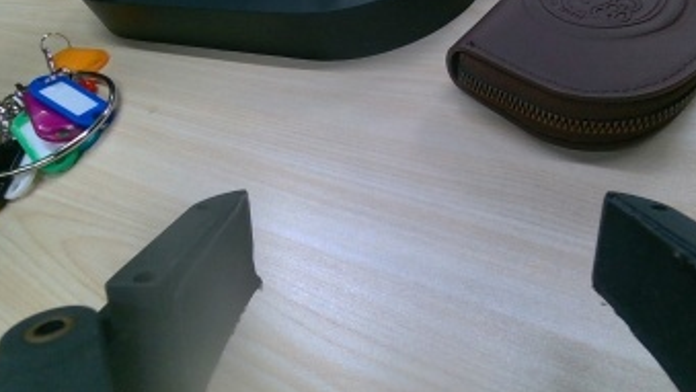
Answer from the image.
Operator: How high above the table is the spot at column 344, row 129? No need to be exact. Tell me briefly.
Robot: Measured up from the table, the spot at column 344, row 129 is at 0 centimetres.
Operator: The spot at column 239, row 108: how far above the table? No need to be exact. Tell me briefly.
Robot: Relative to the table, the height of the spot at column 239, row 108 is 0 centimetres.
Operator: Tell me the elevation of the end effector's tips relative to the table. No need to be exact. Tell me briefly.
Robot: To bring its tips level with the table, the hand must descend 5 centimetres.
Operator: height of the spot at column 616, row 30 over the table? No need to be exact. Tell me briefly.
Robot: Measured up from the table, the spot at column 616, row 30 is at 3 centimetres.
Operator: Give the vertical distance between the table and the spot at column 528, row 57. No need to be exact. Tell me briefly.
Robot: Measured up from the table, the spot at column 528, row 57 is at 3 centimetres.
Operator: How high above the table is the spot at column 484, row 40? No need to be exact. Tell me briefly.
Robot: The spot at column 484, row 40 is 3 centimetres above the table.
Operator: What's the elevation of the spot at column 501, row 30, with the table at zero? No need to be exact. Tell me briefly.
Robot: Measured up from the table, the spot at column 501, row 30 is at 3 centimetres.
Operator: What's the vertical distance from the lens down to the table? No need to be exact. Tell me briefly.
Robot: The camera is 14 centimetres above the table.
